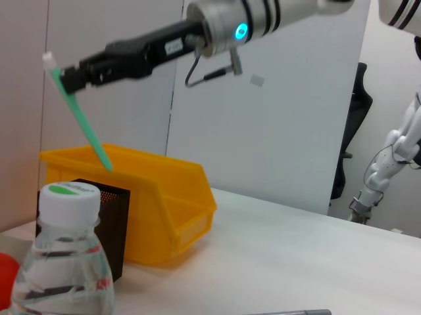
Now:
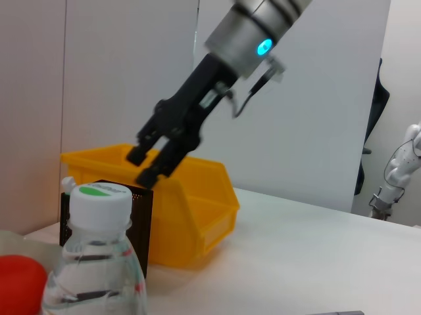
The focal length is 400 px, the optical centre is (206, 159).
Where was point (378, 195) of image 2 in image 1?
[358, 198]
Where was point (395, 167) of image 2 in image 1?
[375, 171]
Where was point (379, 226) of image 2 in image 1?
[352, 229]
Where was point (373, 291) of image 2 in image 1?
[341, 291]
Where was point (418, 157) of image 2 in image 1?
[397, 162]
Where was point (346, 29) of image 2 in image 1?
[326, 36]
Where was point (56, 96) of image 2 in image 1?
[37, 95]
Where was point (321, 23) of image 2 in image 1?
[302, 29]
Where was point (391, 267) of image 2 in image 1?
[361, 268]
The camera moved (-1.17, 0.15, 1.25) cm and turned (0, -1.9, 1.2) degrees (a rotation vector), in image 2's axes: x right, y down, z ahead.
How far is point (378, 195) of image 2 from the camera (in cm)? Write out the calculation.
Same point in image 1: (358, 198)
Lens distortion: small
With the camera's turn undone = (358, 198) rotated by (0, 1.9, -1.2) degrees = (374, 195)
Parallax in x = 374 − 378 = -4 px, too small to triangulate
Depth ≈ 199.4 cm
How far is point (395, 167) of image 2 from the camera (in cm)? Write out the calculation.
Same point in image 1: (375, 171)
Lens distortion: small
With the camera's turn undone = (375, 171) rotated by (0, 1.9, -1.2) degrees = (391, 167)
Parallax in x = 391 − 395 = -4 px, too small to triangulate
Depth ≈ 190.4 cm
